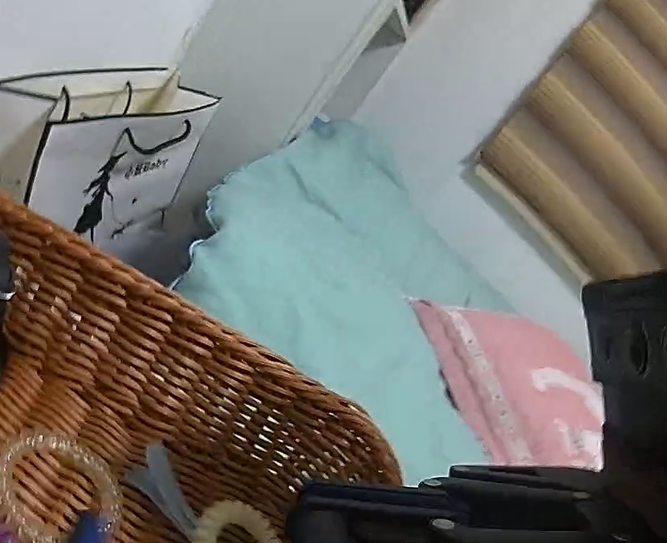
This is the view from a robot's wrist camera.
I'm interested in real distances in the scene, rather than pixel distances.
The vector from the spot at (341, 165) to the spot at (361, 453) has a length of 63.4 cm.
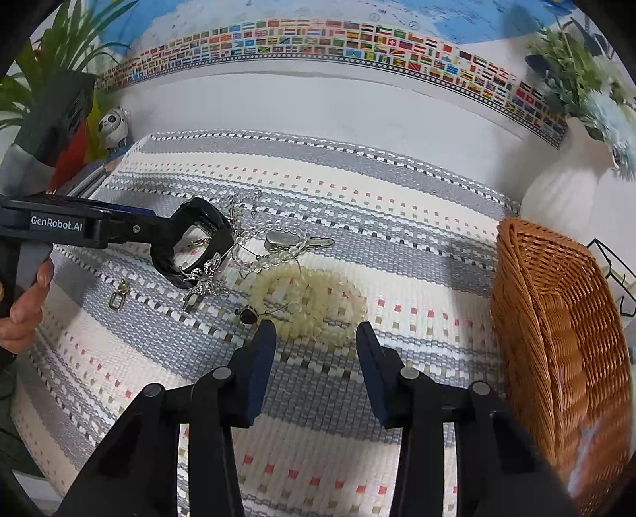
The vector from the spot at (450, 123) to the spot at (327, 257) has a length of 23.6 cm.
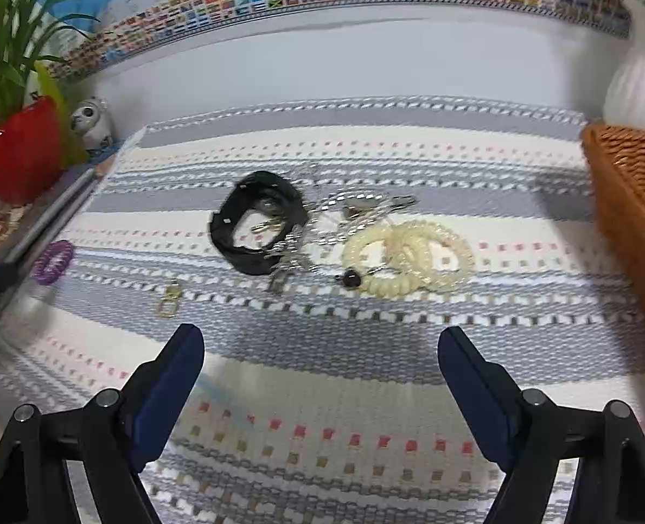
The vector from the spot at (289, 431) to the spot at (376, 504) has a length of 5.4 cm.
